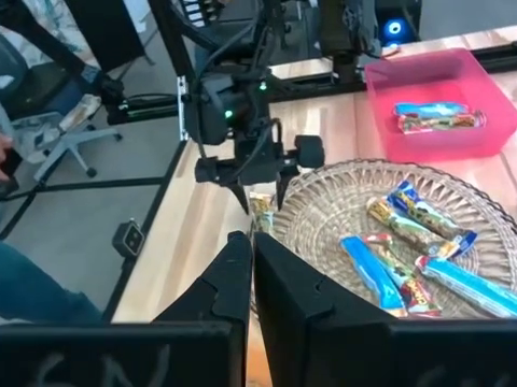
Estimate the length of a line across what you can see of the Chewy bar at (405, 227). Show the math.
Real span: about 12.7 cm
Endpoints: (368, 203), (450, 256)
Span in the image = sqrt((450 - 368)^2 + (256 - 203)^2) = 98 px
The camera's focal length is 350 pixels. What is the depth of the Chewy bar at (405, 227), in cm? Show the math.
Distance from the camera = focal length * real span / span in the image = 350 * 12.7 / 98 = 45.4 cm
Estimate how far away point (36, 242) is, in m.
2.084
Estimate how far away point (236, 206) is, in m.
0.633
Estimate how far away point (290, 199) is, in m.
0.601
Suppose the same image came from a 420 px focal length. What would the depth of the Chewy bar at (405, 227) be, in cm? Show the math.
Distance from the camera = focal length * real span / span in the image = 420 * 12.7 / 98 = 54.4 cm
